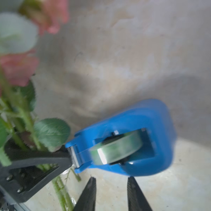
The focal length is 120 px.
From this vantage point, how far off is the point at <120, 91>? I'd estimate 14.4cm.
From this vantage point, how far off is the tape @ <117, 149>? I'd estimate 9.1cm.
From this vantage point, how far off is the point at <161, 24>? I'd estimate 11.4cm.
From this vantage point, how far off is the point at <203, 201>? I'd estimate 11.6cm.
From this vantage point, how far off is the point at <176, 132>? I'd estimate 12.0cm.
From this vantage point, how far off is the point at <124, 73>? I'd estimate 13.9cm.
